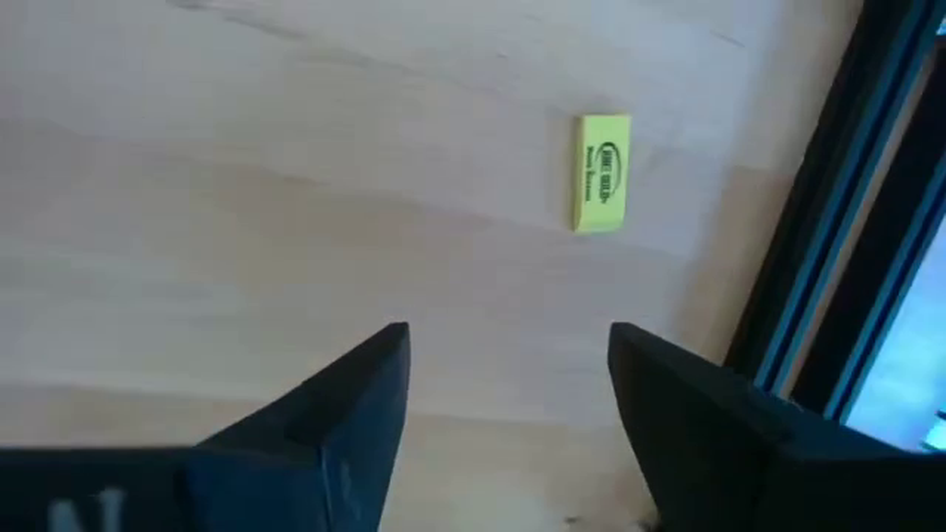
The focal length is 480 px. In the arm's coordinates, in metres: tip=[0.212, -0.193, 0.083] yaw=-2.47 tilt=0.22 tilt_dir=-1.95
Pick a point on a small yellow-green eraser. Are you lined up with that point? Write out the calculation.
Small yellow-green eraser: at (602, 157)
Going straight down, the gripper lands at: (449, 254)
Offset right in the image ≈ 0.065 m
Offset up in the image ≈ 0.039 m
Image right, in the arm's axes = (cos(yaw), sin(yaw)) = (cos(-2.47), sin(-2.47)) = (-0.783, -0.622)
Image up, in the arm's axes = (-sin(yaw), cos(yaw)) = (0.622, -0.783)
Move = offset right * image right + offset up * image up = 0.065 * (-0.783, -0.622) + 0.039 * (0.622, -0.783) = (-0.027, -0.071) m
New position = tip + move = (0.212, -0.193) + (-0.027, -0.071) = (0.185, -0.264) m
Distance to move = sqrt((-0.027)^2 + (-0.071)^2) = 0.076 m
Lined up (within 0.02 m)? 0.076 >= 0.02, so no
